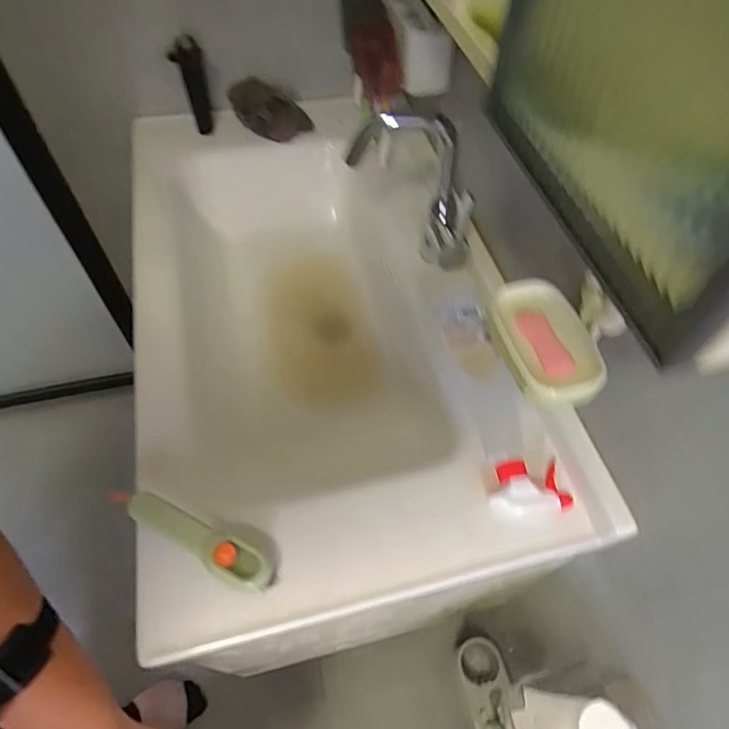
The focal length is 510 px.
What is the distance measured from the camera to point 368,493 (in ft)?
1.877

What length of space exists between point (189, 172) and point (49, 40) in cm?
28.3

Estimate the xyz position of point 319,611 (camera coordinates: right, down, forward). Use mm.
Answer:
(-44, 243, 501)

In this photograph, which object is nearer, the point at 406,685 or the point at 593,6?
the point at 593,6

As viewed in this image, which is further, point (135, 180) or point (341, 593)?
point (135, 180)

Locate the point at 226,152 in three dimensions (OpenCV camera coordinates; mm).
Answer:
(-263, -406, 975)

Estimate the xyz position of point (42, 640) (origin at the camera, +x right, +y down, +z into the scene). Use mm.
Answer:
(-247, 212, 391)

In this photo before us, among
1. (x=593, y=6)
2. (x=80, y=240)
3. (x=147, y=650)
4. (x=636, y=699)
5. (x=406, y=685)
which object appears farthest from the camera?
(x=406, y=685)

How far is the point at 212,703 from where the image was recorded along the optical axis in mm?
1410

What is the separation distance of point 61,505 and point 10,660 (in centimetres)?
122.6

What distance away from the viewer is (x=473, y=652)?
110.6cm

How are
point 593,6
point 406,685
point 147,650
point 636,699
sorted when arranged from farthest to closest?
point 406,685
point 636,699
point 147,650
point 593,6

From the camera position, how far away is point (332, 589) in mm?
513

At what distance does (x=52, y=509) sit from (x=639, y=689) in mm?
1460

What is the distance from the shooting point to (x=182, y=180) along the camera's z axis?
100.4cm

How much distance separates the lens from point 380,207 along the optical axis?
0.927 m

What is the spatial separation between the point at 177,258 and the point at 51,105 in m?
0.335

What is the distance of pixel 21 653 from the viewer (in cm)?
37.9

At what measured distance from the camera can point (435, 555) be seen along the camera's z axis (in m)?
0.528

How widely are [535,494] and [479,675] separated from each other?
72.8 cm

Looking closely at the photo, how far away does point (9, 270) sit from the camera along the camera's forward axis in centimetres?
122.5

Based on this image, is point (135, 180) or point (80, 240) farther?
point (80, 240)

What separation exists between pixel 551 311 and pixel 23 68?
0.947m
